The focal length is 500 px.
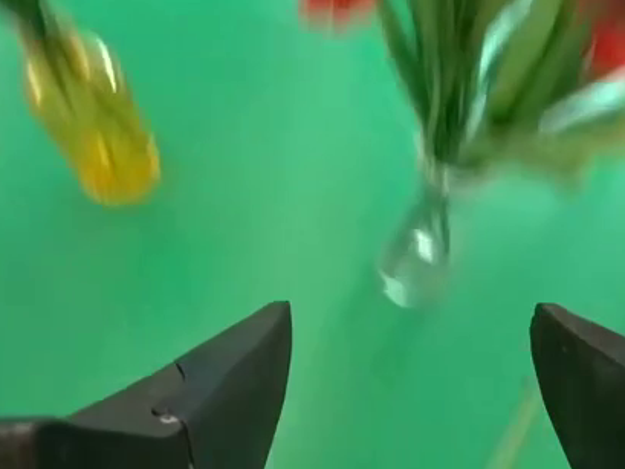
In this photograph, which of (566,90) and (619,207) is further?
(619,207)

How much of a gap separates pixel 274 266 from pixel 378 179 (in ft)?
0.406

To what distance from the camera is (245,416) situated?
8.4cm

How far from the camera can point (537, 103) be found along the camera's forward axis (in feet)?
0.572

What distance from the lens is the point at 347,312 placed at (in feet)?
1.243

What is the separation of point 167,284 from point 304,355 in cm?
11.9

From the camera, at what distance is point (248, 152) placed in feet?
1.480

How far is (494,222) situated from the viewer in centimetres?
42.1

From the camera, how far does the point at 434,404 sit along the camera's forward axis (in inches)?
13.62

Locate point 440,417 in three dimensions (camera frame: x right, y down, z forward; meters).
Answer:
(0.091, 0.130, 0.341)

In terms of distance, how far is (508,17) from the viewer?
16.1cm

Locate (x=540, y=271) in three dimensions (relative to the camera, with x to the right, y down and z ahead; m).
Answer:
(0.190, 0.031, 0.399)

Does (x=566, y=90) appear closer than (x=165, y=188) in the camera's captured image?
Yes

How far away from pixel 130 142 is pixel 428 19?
10.53 inches

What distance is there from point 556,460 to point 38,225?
0.429 meters

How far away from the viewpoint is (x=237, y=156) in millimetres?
449

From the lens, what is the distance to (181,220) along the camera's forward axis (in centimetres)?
41.6

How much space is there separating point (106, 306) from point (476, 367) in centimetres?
27.9

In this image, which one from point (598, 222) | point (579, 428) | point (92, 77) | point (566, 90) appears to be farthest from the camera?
point (598, 222)

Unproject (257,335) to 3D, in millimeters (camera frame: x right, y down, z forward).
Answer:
(-10, 18, 90)

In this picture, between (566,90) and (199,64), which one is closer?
(566,90)

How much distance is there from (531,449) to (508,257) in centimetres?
15.1

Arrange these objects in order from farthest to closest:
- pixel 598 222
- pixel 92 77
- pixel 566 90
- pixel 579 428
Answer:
pixel 598 222, pixel 92 77, pixel 566 90, pixel 579 428
